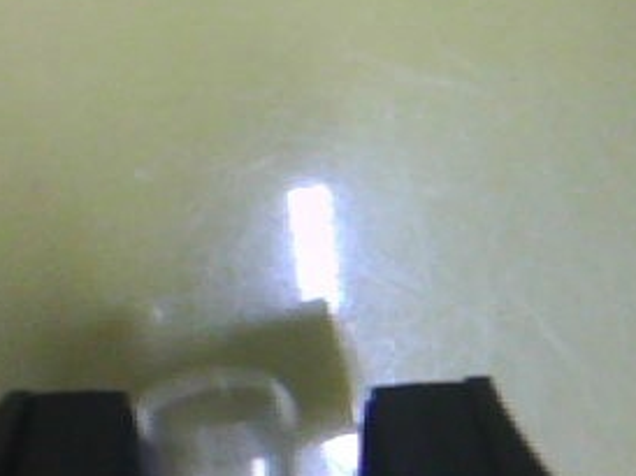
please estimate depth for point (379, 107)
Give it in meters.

0.142 m

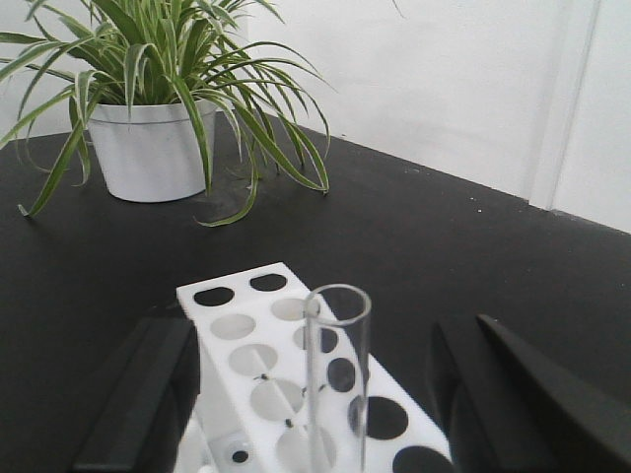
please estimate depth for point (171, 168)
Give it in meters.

0.626 m

